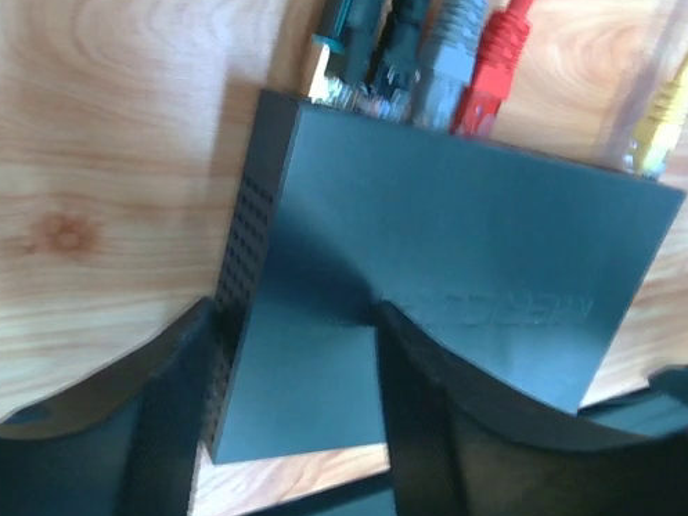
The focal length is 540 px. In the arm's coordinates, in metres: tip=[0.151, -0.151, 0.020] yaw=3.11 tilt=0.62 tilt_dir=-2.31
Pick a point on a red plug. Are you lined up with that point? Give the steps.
Red plug: at (505, 31)
Going straight down, the gripper lands at: (294, 313)
Offset right in the picture ≈ 0.062 m
Offset up in the picture ≈ 0.073 m
Picture right, in the arm's axes = (cos(yaw), sin(yaw)) = (cos(3.11), sin(3.11)) = (-1.000, 0.032)
Picture up, in the arm's axes = (-sin(yaw), cos(yaw)) = (-0.032, -1.000)
Move = offset right × picture right + offset up × picture up = 0.062 × (-1.000, 0.032) + 0.073 × (-0.032, -1.000) = (-0.064, -0.071) m
Target = tip + move = (0.151, -0.151) + (-0.064, -0.071) = (0.087, -0.222) m
Distance to move = √((-0.064)² + (-0.071)²) = 0.096 m
Lined up (within 0.02 m)? 0.096 ≥ 0.02, so no
